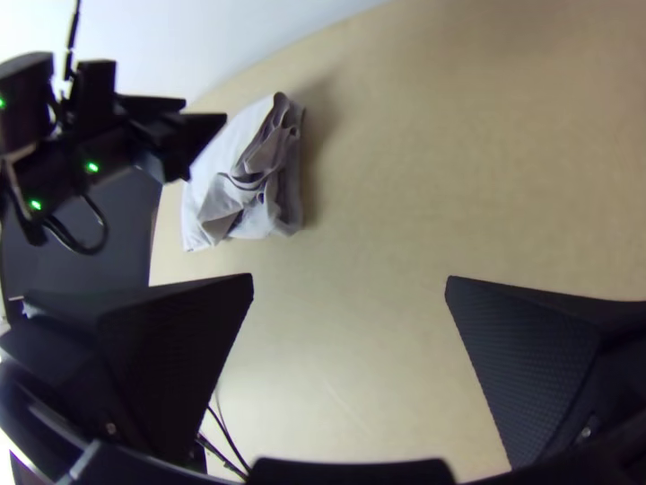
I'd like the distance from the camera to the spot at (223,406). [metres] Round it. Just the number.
0.46
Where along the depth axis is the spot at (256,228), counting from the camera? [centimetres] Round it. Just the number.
40
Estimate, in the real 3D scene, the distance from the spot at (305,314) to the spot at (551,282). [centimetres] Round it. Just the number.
27
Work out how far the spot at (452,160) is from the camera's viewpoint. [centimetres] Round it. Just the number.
27
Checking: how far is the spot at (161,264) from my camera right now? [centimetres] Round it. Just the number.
71
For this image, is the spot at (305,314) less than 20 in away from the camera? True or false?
True.
